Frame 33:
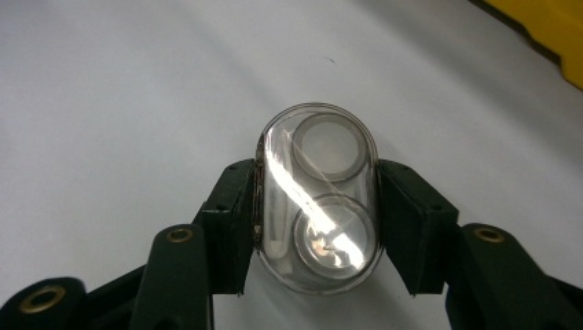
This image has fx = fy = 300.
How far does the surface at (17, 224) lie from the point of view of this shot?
120 millimeters
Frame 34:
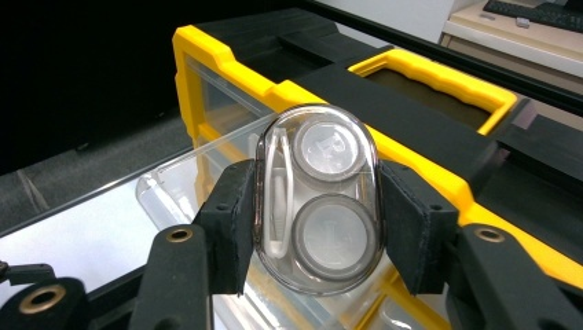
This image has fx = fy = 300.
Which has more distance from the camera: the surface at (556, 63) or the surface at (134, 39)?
the surface at (134, 39)
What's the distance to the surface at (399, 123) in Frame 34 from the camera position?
179 millimeters
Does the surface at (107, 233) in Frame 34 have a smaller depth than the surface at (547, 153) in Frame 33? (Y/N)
N
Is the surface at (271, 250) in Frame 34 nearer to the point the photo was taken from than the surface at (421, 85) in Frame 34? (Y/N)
Y
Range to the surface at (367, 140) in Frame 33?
86 millimeters
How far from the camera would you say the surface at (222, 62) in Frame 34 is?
233 millimeters
